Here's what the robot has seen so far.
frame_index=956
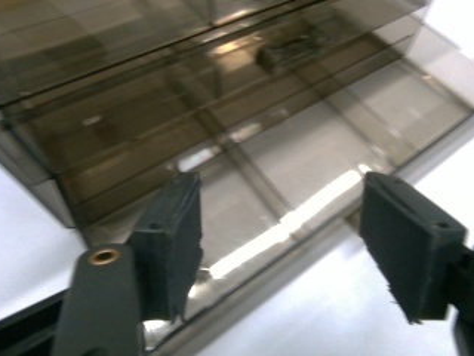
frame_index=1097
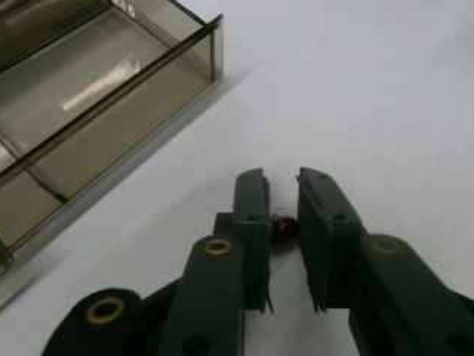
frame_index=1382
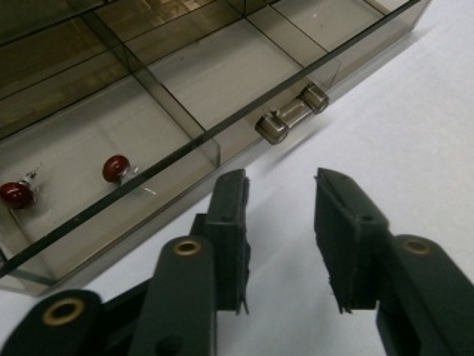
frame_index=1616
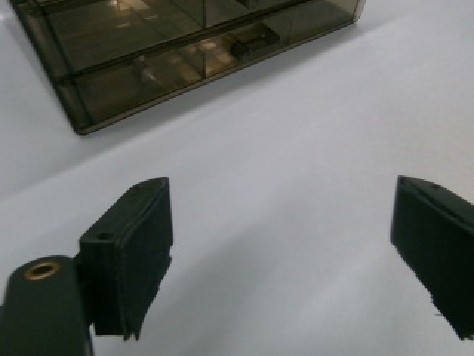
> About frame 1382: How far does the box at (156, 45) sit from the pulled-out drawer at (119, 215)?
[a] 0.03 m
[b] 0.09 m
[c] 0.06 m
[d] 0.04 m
[b] 0.09 m
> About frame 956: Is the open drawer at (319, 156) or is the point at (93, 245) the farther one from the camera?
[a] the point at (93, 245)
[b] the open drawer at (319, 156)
[b] the open drawer at (319, 156)
